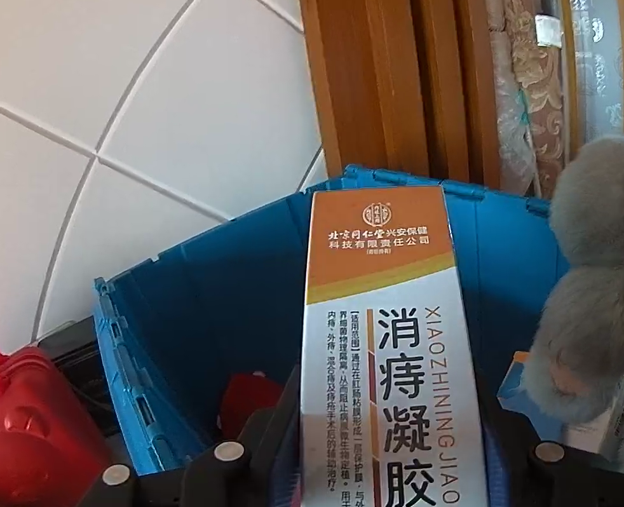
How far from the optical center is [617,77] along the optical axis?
865 mm

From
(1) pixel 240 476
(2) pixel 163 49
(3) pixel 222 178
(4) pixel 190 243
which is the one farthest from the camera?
(3) pixel 222 178

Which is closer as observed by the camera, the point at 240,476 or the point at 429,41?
the point at 240,476

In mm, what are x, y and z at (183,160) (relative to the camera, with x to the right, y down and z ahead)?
(-255, -180, 714)

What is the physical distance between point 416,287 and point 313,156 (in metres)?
0.769

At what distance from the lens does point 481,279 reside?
424 mm

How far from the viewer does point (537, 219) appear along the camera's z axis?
13.19 inches

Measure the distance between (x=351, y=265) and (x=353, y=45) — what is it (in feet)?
2.320

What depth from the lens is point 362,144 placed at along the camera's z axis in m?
0.781

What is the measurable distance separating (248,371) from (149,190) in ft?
1.275

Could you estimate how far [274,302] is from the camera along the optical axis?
584 millimetres

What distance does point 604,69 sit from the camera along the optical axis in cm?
89.9

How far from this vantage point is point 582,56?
3.133 feet

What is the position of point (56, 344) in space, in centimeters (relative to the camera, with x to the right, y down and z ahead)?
(-45.1, 14.8, 54.8)

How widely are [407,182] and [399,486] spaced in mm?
448

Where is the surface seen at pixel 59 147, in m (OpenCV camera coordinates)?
(-0.475, -0.193, 0.582)

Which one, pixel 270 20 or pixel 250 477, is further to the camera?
pixel 270 20

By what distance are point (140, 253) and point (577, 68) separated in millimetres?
1414

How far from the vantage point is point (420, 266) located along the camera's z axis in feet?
0.383

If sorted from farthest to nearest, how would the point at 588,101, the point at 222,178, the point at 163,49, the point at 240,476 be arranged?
the point at 588,101 > the point at 222,178 > the point at 163,49 > the point at 240,476

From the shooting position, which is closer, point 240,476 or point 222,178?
point 240,476

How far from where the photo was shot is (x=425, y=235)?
123 mm

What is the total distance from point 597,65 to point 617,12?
0.220 meters
